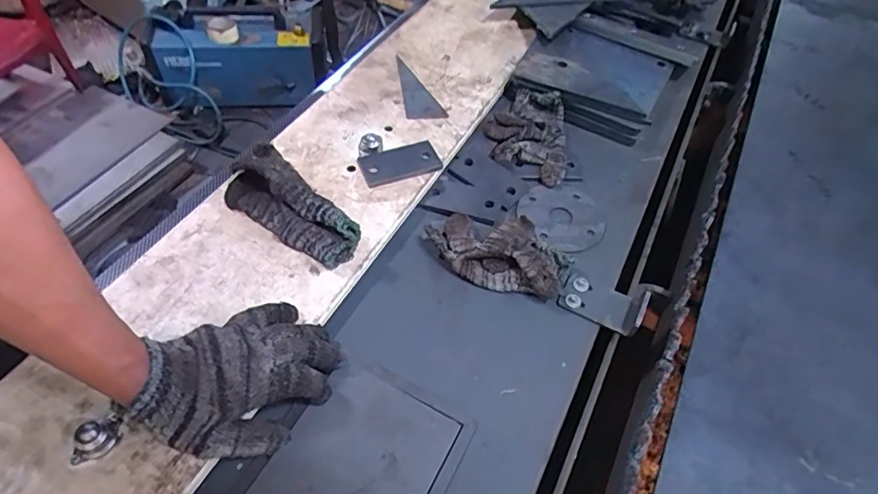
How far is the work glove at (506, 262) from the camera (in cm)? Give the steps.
Edges: (424, 236), (571, 262)
Physical size ≈ 17.0 cm
Size in the image = √((571 - 424)² + (262 - 236)²) = 149 px
Focal length ≈ 530 px
Depth = focal length · physical size / size in the image = 530 · 17.0 / 149 = 60.5 cm
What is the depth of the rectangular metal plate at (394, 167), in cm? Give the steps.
Edges: (361, 173), (437, 153)
Physical size ≈ 9.9 cm
Size in the image = √((437 - 361)² + (173 - 153)²) = 79 px
Depth = focal length · physical size / size in the image = 530 · 9.9 / 79 = 66.4 cm
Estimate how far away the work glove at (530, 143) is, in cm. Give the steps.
Edges: (548, 91), (547, 187)
Physical size ≈ 13.2 cm
Size in the image = √((548 - 547)² + (187 - 91)²) = 96 px
Depth = focal length · physical size / size in the image = 530 · 13.2 / 96 = 72.9 cm
